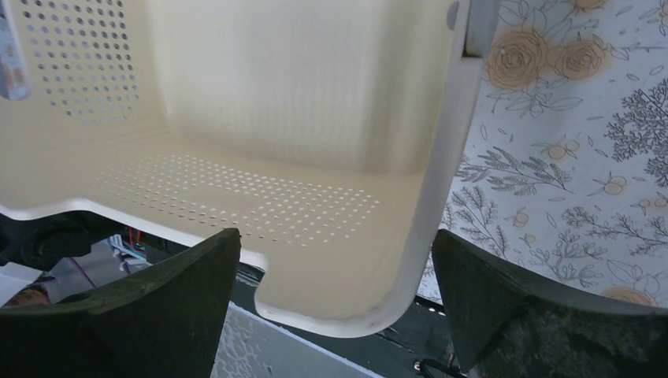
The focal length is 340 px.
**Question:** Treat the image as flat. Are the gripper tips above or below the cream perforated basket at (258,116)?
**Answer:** The gripper tips appear below the cream perforated basket at (258,116) in the image.

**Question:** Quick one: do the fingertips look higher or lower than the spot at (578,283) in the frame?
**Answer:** The fingertips are higher in the frame.

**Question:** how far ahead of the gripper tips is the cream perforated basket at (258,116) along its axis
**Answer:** I'd say 21.6 centimetres.

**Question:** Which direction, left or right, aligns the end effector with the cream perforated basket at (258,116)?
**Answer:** Left, as far as I can tell.

